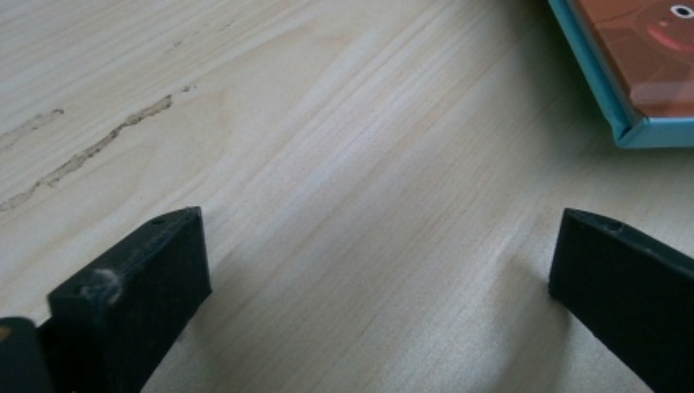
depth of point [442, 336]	9.0 cm.
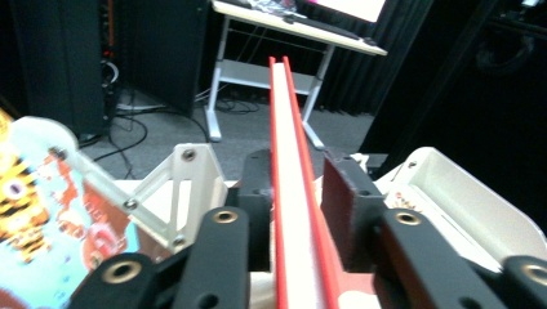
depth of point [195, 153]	20.1 cm.
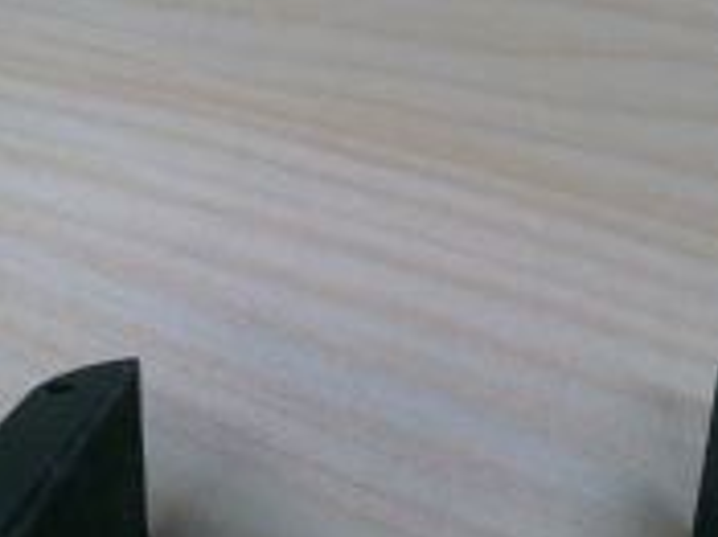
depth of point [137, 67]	14.9 cm.
